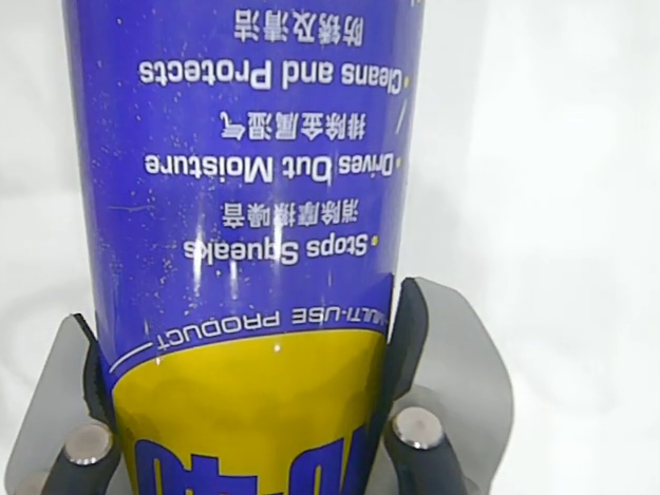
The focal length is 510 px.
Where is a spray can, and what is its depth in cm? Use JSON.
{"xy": [247, 48], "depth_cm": 6.8}
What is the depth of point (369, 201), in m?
0.083
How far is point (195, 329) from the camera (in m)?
0.083
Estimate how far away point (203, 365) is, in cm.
8.5
